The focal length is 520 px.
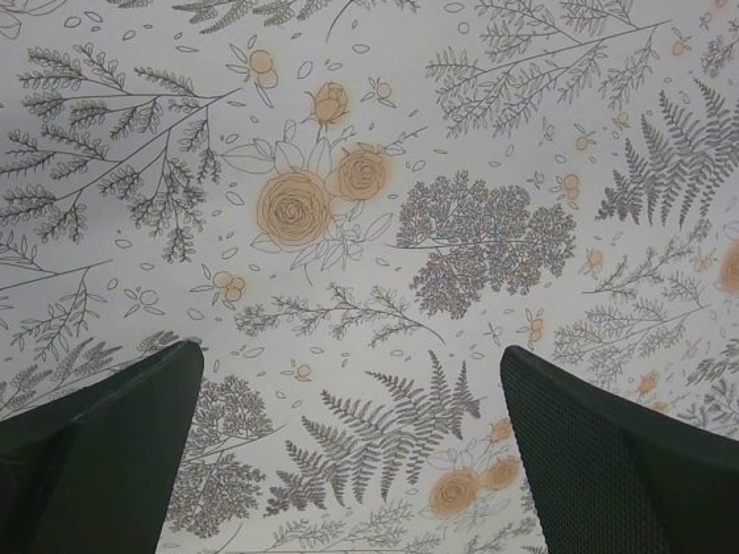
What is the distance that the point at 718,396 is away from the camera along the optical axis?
1.503ft

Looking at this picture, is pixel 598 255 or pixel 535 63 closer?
pixel 535 63

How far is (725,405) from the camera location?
467 mm

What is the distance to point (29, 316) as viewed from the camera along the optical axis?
233 mm

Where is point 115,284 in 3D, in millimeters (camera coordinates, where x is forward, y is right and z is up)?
(244, -123, -4)

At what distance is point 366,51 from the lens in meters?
0.26

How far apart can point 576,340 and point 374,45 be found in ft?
0.80

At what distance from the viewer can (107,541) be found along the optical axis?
0.09 metres

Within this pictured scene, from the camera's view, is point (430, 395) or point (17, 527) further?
point (430, 395)

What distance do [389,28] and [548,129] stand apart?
0.12 metres

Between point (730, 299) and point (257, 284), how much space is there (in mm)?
385

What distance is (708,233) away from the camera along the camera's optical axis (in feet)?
1.29

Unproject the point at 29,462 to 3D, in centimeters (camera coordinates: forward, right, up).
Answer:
(7.1, -4.9, -2.7)

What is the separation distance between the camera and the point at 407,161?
0.932 ft

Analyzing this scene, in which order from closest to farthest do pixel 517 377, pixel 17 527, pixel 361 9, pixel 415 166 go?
pixel 17 527, pixel 517 377, pixel 361 9, pixel 415 166

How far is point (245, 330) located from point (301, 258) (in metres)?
0.05

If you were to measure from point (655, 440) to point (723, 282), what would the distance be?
1.355 ft

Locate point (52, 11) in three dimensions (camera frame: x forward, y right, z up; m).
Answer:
(0.207, -0.129, 0.108)

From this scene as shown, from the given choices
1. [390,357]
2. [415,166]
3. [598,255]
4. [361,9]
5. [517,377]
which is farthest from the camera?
[598,255]

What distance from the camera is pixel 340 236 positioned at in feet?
0.92

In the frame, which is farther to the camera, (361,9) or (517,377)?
(361,9)

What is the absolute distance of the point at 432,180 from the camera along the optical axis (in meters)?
0.29

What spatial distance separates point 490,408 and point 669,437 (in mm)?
287
